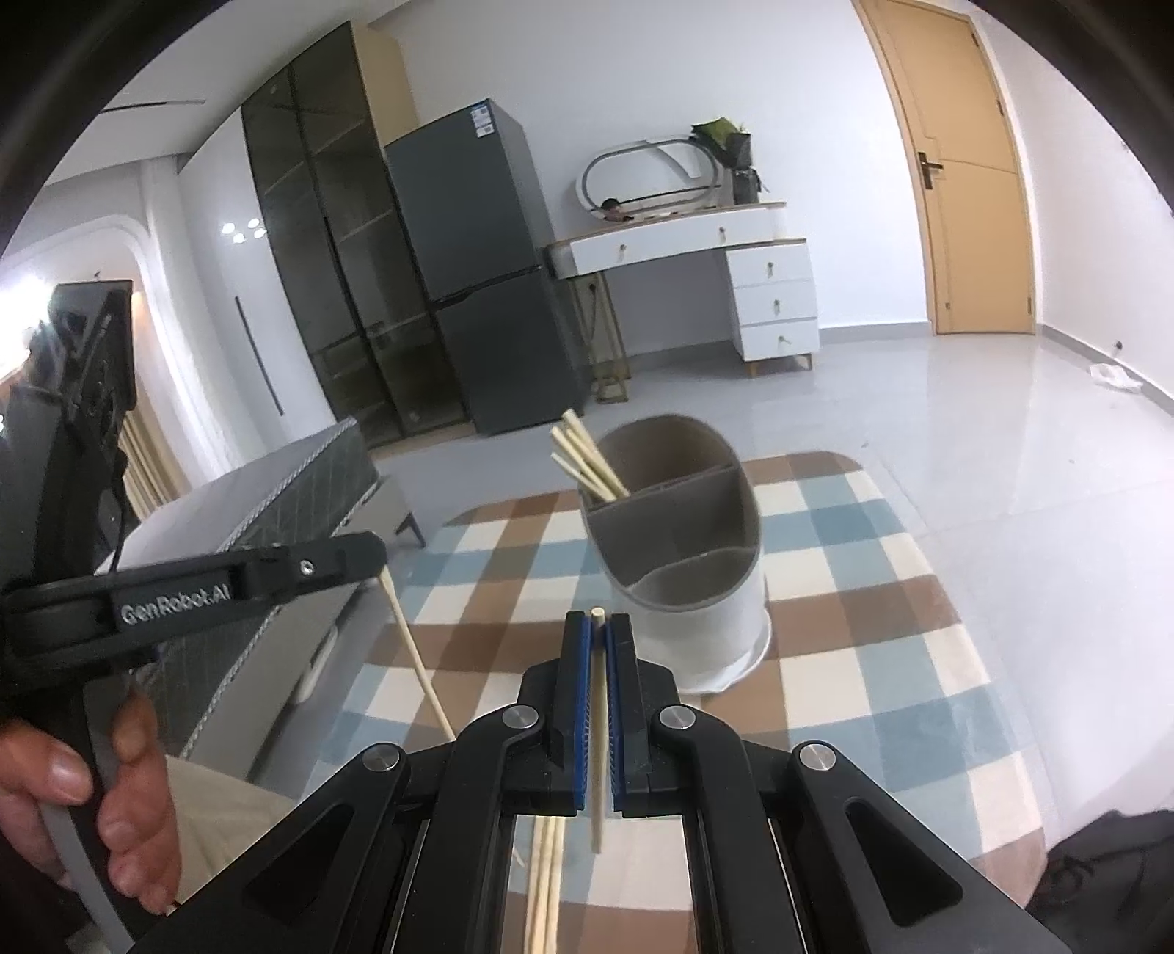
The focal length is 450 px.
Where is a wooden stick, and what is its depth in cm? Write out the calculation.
Location: (593, 485)
Edges: (551, 453), (614, 501)
Apparent size = √((614 − 551)² + (501 − 453)²) = 79 px
Real size ≈ 5.1 cm
Distance = focal length × real size ÷ apparent size = 450 × 5.1 ÷ 79 = 29.1 cm
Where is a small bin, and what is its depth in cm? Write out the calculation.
Location: (703, 574)
Edges: (610, 579), (760, 528)
Apparent size = √((760 − 610)² + (579 − 528)²) = 158 px
Real size ≈ 10.3 cm
Distance = focal length × real size ÷ apparent size = 450 × 10.3 ÷ 158 = 29.3 cm
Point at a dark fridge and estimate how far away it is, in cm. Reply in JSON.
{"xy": [470, 200], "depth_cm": 133.5}
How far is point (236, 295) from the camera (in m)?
1.640
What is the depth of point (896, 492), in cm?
93.5
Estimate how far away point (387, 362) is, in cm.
183.6
